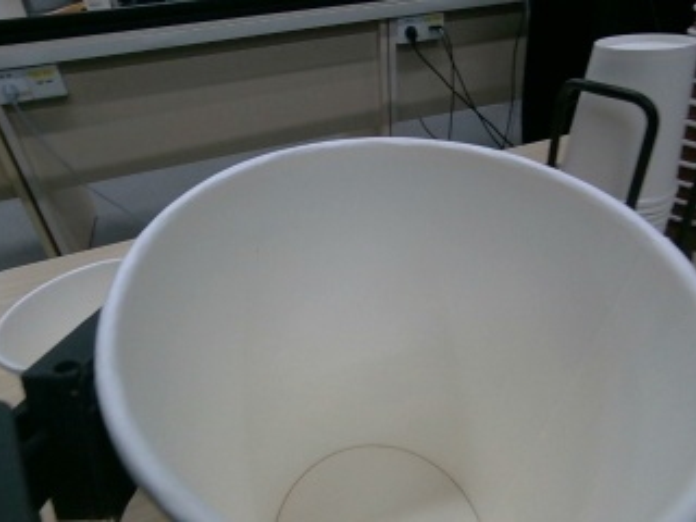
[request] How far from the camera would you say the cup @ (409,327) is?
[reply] 138 mm from the camera.
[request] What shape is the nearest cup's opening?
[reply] Round, like a circle
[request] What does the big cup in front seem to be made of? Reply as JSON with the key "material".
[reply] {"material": "paper"}
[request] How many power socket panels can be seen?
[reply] There are two power socket panels in view.
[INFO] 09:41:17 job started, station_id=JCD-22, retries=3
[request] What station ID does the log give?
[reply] The log gives the station ID as JCD-22.
